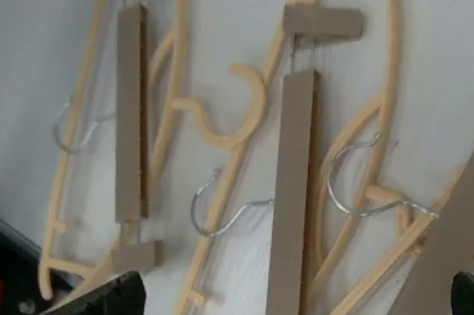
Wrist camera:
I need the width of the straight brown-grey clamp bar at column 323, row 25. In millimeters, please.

roughly 25 millimeters

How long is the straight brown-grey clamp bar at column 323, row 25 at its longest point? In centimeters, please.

roughly 6.0 centimeters

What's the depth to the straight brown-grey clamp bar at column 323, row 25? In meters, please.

roughly 0.362 meters

